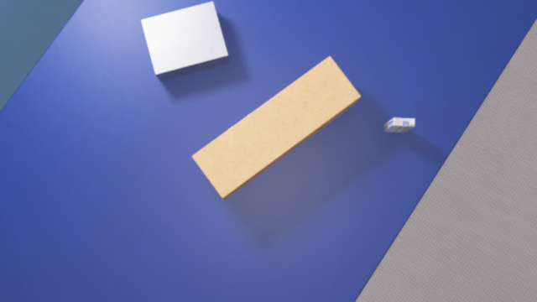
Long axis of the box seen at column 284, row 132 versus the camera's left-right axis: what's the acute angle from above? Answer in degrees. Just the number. 37
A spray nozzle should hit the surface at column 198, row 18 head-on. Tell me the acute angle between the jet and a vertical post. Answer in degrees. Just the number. 0
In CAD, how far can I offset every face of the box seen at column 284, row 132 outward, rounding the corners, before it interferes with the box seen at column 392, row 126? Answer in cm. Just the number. 5.1
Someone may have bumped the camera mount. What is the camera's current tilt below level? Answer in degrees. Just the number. 84
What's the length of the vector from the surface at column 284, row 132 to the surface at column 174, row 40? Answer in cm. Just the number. 19.6
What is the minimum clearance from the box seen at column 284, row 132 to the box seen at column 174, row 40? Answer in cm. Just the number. 8.6
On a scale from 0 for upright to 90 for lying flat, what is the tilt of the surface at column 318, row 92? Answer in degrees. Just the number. 90
